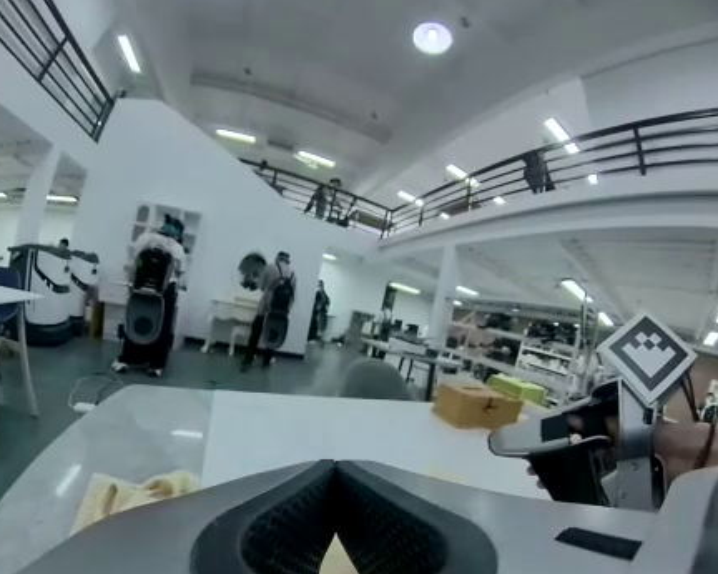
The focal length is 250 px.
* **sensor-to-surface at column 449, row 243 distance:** 4.13 m
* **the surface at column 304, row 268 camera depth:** 4.04 m
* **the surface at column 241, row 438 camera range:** 0.34 m
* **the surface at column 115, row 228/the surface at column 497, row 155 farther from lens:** The surface at column 497, row 155
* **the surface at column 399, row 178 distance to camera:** 7.73 m
